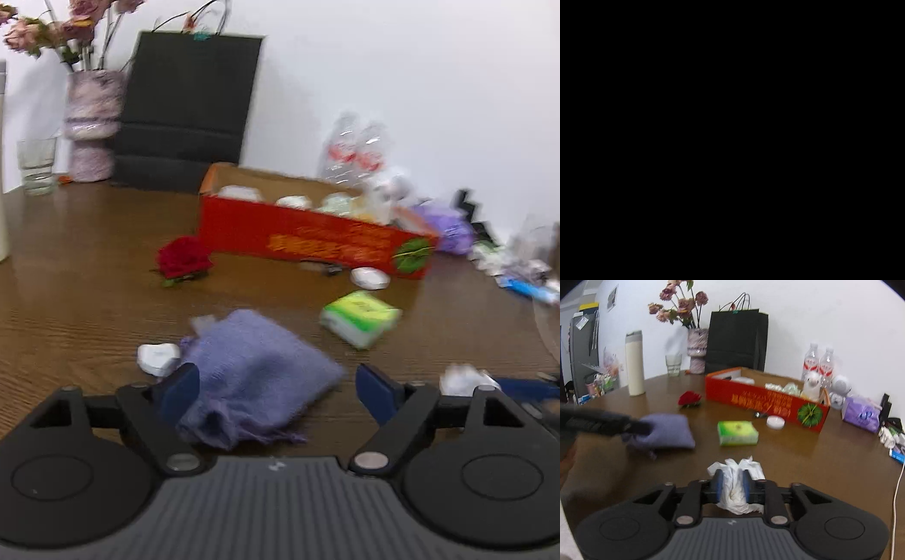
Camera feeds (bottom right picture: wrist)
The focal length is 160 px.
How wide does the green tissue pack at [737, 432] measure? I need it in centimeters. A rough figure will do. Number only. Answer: 7
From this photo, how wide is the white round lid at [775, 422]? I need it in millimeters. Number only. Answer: 40
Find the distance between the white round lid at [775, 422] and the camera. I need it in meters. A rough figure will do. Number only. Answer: 0.34
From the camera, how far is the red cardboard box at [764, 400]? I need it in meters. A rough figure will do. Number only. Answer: 0.36
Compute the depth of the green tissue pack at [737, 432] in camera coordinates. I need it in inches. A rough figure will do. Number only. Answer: 11
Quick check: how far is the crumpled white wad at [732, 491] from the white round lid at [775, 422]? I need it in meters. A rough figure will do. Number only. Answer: 0.24
